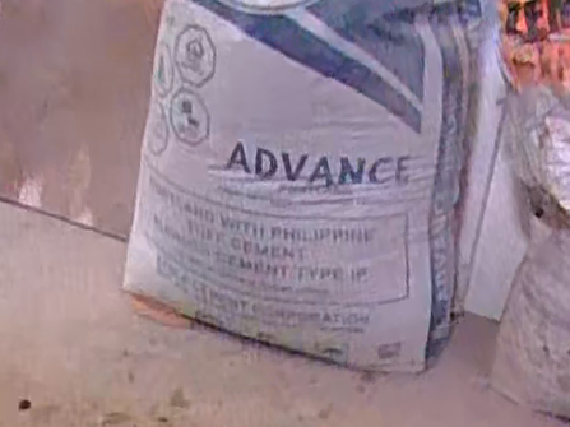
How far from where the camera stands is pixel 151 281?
0.964 m

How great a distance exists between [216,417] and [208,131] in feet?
0.868

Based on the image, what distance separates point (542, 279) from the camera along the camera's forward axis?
832mm

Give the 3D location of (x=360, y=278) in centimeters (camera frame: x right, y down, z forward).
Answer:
(7.4, 6.4, 86.3)

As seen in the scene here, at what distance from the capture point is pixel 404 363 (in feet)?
2.955

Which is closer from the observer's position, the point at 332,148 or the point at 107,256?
the point at 332,148

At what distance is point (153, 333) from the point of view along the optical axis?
0.953 meters

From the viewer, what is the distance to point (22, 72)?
3.536ft

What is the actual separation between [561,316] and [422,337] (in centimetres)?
15.7

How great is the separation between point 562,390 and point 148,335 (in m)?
0.426

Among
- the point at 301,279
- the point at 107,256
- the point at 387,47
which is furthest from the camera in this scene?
the point at 107,256

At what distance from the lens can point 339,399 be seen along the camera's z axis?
87.8 centimetres

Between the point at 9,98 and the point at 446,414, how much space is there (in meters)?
0.670

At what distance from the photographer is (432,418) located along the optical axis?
840 millimetres

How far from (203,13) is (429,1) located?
8.04 inches

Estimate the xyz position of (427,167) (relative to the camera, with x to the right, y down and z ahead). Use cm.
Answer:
(14.0, -4.5, 85.8)

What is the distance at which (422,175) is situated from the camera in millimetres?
857

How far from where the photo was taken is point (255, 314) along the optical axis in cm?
90.0

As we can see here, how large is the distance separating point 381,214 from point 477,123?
14.7 centimetres

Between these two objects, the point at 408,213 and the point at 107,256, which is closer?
the point at 408,213

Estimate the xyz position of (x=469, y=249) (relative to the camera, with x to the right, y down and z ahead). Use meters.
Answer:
(0.205, 0.040, 0.968)

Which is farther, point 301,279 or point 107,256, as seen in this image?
point 107,256

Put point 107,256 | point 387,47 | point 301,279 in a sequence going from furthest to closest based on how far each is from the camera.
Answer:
point 107,256
point 301,279
point 387,47
